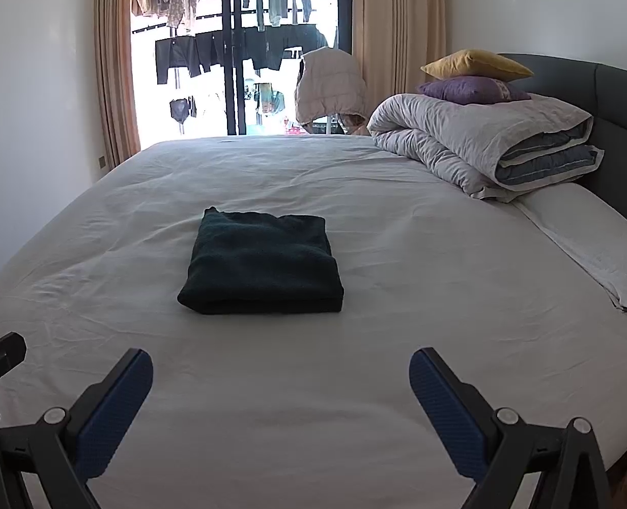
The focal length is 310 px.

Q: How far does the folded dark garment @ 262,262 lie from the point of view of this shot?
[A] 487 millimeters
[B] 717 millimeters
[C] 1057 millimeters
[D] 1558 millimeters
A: [A]
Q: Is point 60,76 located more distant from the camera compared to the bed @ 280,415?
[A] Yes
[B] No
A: [A]
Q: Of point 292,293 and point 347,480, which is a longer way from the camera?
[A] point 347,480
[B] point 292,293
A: [B]
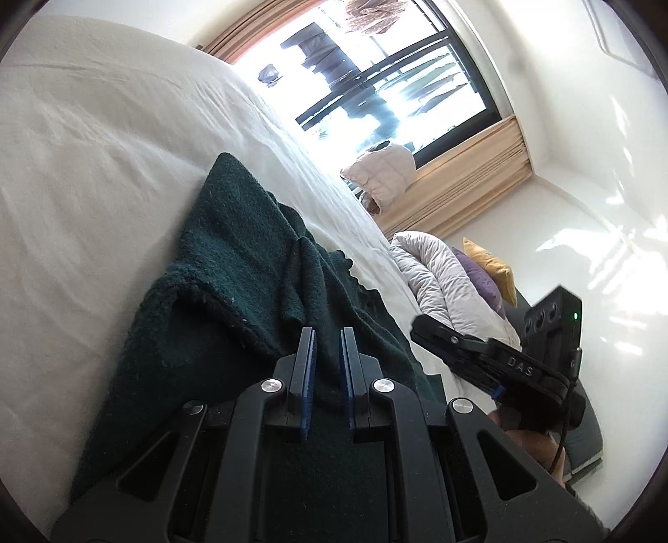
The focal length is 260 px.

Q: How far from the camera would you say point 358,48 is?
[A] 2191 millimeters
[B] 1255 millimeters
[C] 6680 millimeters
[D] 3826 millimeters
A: [A]
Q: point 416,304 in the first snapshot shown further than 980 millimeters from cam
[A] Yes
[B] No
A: [B]
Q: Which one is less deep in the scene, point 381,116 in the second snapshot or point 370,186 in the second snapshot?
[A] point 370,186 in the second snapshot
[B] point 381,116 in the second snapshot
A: [A]
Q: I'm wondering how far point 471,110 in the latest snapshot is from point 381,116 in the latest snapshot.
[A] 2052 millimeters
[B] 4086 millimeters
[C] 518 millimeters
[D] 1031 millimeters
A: [D]
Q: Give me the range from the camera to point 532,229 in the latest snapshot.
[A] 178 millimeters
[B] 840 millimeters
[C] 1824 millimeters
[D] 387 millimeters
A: [C]
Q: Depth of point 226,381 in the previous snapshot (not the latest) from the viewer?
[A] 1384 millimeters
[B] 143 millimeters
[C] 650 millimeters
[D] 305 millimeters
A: [D]
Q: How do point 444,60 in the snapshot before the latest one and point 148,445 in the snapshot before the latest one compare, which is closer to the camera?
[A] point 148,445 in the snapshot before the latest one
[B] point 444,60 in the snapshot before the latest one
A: [A]
